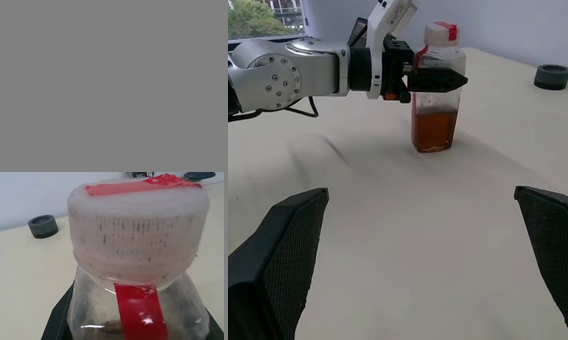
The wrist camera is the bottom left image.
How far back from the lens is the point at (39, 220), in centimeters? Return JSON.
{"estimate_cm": 43.0}

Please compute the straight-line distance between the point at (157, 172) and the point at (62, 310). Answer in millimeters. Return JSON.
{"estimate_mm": 577}

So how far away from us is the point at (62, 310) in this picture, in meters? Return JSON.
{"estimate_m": 0.074}

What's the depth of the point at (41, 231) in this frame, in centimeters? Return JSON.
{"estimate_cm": 39.6}

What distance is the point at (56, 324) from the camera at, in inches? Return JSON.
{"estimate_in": 2.6}

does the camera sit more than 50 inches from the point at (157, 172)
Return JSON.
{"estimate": false}

